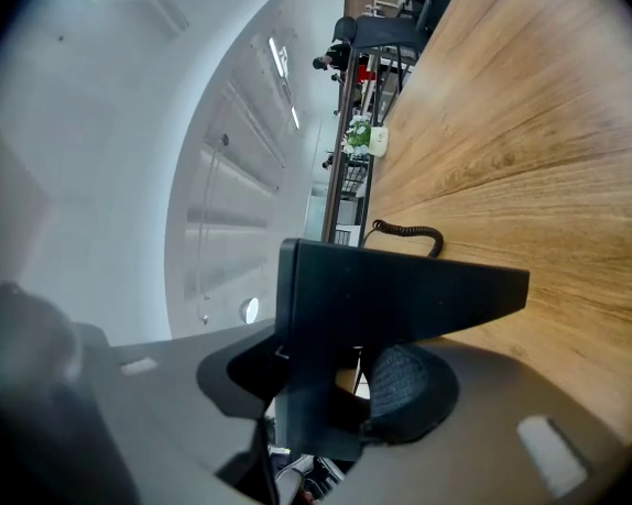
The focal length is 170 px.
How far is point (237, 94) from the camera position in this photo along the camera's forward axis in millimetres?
2377

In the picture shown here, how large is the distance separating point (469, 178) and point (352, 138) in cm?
54.5

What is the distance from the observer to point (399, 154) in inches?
18.03

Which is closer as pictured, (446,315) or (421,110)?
(446,315)

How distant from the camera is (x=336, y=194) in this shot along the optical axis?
0.942 metres

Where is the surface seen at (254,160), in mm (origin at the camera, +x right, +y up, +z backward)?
(-1781, 2603, -4239)

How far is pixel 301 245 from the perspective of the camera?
0.066 meters

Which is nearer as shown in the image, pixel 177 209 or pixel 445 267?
pixel 445 267

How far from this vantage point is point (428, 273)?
0.223 ft

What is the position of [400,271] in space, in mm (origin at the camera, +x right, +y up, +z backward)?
(36, -9, -68)

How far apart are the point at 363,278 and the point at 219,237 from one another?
4.350 meters

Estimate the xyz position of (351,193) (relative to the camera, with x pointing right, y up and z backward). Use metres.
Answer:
(1.246, 2.085, -5.537)

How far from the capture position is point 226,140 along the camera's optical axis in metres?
2.181

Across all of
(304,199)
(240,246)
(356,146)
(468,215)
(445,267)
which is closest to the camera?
(445,267)

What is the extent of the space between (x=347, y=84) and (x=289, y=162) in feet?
15.825

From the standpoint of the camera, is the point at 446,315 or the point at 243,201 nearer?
the point at 446,315

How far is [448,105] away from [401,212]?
0.950ft

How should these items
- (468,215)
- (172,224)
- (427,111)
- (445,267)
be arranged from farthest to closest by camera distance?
(172,224)
(427,111)
(468,215)
(445,267)

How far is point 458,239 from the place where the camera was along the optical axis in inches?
7.84

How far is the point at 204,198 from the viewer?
117.01 inches

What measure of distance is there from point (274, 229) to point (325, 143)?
360.5cm

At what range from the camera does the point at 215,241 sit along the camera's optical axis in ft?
11.843

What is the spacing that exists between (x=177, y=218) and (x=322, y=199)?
5163mm
